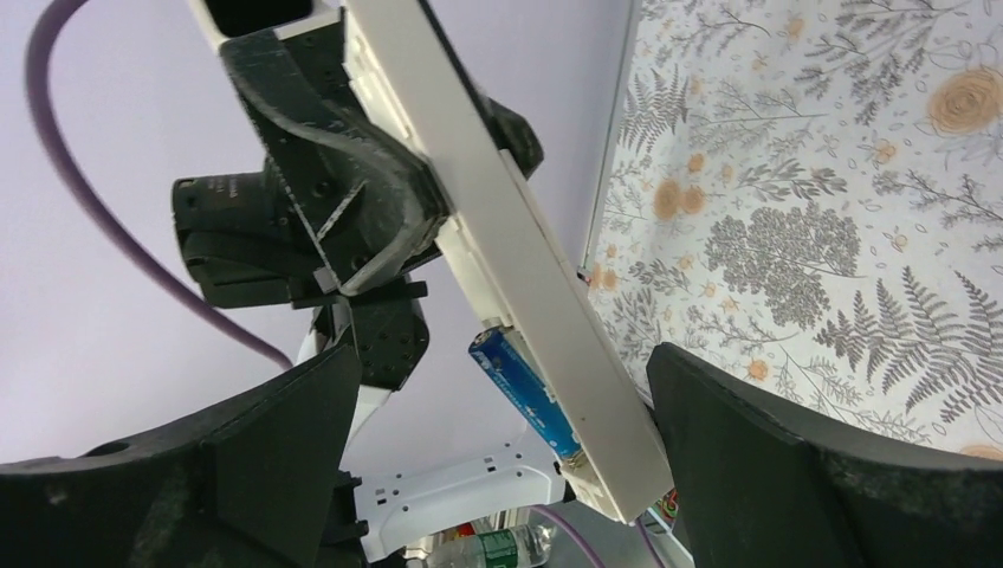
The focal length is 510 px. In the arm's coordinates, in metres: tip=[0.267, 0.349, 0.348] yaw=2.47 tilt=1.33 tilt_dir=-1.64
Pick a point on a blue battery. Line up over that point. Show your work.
Blue battery: pixel (492, 349)
Where the gripper would land: (503, 352)
Offset right in the image ≈ 0.007 m, after correcting for the viewing angle (in raw pixels, the point is left of the landing spot)
Offset up in the image ≈ 0.001 m
Image right, in the arm's axes = (cos(yaw), sin(yaw)) = (cos(2.47), sin(2.47)) = (-0.783, 0.622)
Image up, in the arm's axes = (-sin(yaw), cos(yaw)) = (-0.622, -0.783)
Move = offset right × image right + offset up × image up = 0.007 × (-0.783, 0.622) + 0.001 × (-0.622, -0.783) = (-0.006, 0.004) m
Goal = tip + move = (0.267, 0.349) + (-0.006, 0.004) = (0.261, 0.353) m
Distance to move = √((-0.006)² + 0.004²) = 0.007 m
Lined up to begin with (within 0.02 m)? 0.007 < 0.02, so yes
